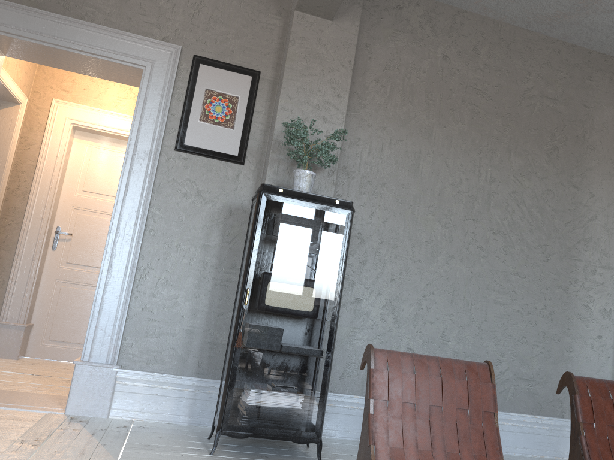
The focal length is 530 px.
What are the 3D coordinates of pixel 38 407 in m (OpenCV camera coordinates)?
(-1.71, 1.04, 3.12)

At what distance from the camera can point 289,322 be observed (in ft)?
9.59

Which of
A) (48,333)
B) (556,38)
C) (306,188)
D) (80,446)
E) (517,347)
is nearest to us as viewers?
(80,446)

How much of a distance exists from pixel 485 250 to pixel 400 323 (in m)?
0.87

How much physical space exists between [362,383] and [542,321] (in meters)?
1.51

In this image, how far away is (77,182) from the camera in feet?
16.8

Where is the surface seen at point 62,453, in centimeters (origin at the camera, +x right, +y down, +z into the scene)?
(-122, 102, 242)

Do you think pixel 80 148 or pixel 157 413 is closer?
pixel 157 413

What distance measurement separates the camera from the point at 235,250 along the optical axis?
138 inches

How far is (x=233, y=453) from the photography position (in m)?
2.82

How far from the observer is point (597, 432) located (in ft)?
6.66

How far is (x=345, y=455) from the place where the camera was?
10.2ft

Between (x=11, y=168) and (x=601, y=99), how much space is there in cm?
521

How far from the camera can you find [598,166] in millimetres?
4356

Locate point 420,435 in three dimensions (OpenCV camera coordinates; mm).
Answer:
(310, 704, 1815)

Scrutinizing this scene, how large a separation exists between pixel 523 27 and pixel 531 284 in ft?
6.80

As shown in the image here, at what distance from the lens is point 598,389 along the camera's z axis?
2.12m

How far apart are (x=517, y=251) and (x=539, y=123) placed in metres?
1.07

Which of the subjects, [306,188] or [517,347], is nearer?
[306,188]

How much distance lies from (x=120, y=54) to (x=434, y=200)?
2367 millimetres

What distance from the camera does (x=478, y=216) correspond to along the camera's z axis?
4.01 m

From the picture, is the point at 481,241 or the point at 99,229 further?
the point at 99,229

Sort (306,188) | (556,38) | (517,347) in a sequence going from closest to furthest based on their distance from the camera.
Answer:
(306,188)
(517,347)
(556,38)
